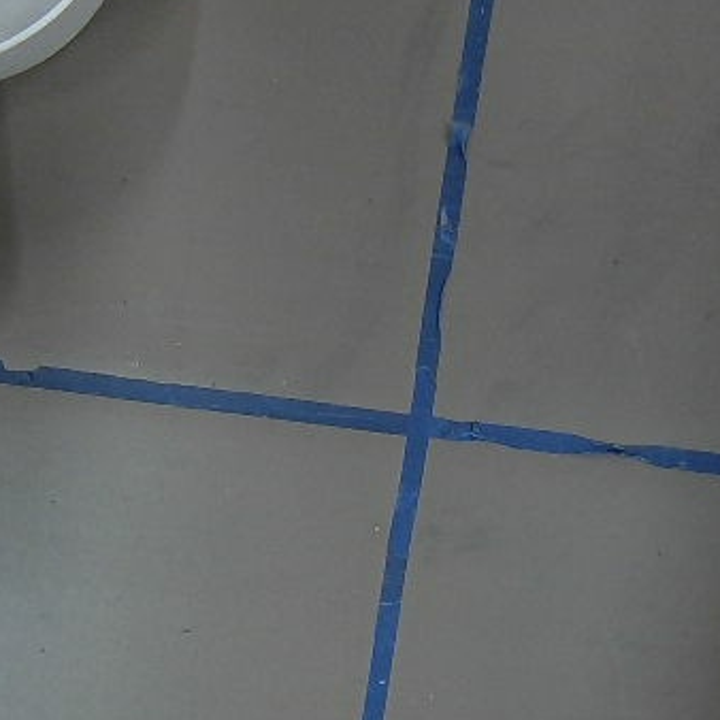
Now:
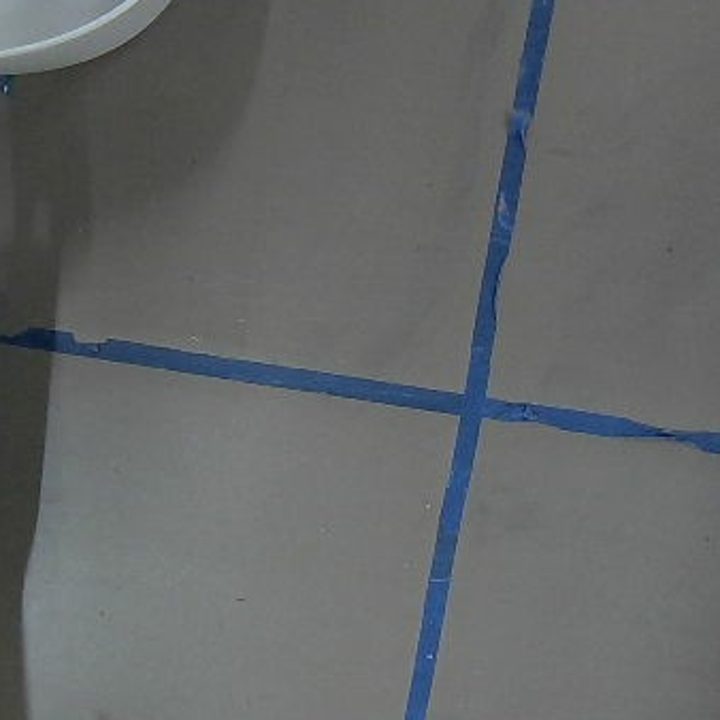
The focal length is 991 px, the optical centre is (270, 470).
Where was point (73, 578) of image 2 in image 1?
[11, 614]
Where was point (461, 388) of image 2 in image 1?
[406, 408]
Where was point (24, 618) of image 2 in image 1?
out of view
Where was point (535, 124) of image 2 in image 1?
[476, 136]
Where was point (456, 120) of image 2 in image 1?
[394, 132]
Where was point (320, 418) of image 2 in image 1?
[262, 442]
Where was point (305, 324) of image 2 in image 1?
[244, 346]
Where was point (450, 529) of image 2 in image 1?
[399, 552]
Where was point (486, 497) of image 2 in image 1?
[435, 518]
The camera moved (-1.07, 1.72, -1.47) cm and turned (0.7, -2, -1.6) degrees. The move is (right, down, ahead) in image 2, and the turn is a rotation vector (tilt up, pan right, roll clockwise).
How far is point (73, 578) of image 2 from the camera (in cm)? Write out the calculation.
Same point in image 1: (11, 614)
Lens distortion: small
Corrected for the turn = (11, 614) rotated by (-0.7, 2, 1.6) degrees = (43, 618)
Disparity in y = 618 - 578 = 40 px
Pixels from centre = 618 - 470 = 148 px
Depth = (focal length * move down - pixels from centre * move ahead) / disparity = (991 * 1.72 - 148 * (-1.47)) / 40 = (1704.52 - (-217.56)) / 40 = 1922.08 / 40 = 48.1 cm
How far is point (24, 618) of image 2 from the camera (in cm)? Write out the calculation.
Same point in image 1: out of view, so can't triangulate
Depth by eye: about 48.2 cm
